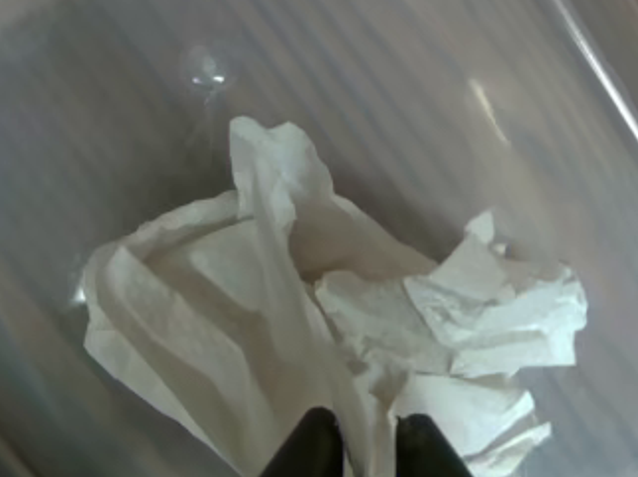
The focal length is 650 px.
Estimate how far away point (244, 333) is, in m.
0.131
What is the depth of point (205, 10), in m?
0.147
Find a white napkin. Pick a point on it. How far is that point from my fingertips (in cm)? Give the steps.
Where the fingertips would meet: pixel (363, 442), depth ~ 9.5 cm
White napkin: pixel (274, 313), depth ~ 13.1 cm
Ahead = object depth - fingertip depth = 13.1 - 9.5 = 3.6 cm
Right of the fingertips ~ -1.9 cm
Down from the fingertips ~ -1.3 cm
Total distance = sqrt(ahead**2 + right**2 + down**2) = sqrt(3.6**2 + (-1.9)**2 + (-1.3)**2) = 4.3 cm
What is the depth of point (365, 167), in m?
0.157
